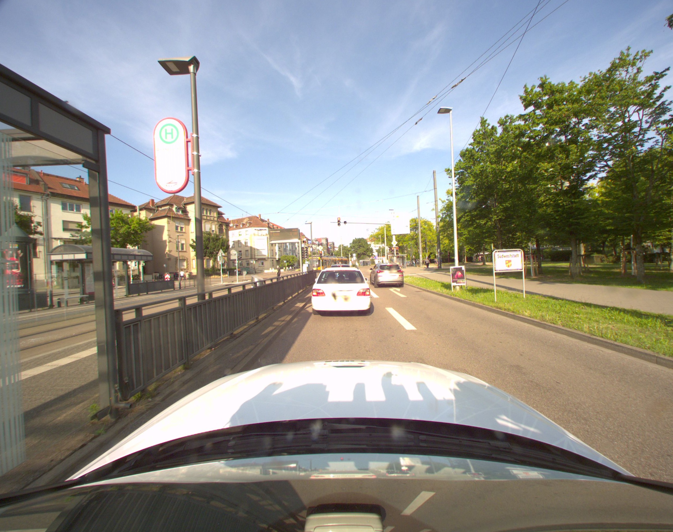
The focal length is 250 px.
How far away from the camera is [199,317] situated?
3.73 m

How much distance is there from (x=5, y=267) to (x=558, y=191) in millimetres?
18618

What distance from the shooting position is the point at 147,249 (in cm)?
5036

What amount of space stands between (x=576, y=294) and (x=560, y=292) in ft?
1.81

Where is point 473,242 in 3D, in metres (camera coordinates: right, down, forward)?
(11.51, -1.86, 21.85)

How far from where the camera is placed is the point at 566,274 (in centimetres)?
1668

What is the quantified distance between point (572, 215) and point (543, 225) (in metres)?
2.65

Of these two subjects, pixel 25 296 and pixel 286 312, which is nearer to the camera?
pixel 25 296

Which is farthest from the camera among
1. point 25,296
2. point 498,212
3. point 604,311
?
point 498,212

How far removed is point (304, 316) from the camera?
733 centimetres

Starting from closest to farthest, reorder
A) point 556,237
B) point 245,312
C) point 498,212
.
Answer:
1. point 245,312
2. point 556,237
3. point 498,212

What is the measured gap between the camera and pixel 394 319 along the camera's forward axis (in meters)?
6.96

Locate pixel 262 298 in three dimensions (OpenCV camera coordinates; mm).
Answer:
(-2064, 893, 6644)

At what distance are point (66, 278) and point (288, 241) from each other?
8.51m

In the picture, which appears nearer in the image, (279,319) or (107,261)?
(107,261)

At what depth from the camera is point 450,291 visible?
1187 cm

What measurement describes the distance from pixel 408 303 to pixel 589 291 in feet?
20.7

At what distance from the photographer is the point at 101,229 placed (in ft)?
7.26

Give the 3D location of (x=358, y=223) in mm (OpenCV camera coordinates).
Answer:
(1692, -3940, 24582)

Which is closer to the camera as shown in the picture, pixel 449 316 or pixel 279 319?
pixel 279 319

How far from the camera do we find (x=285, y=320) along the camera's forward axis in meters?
6.52

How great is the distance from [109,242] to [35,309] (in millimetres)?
720

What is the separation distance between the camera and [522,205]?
62.0 ft
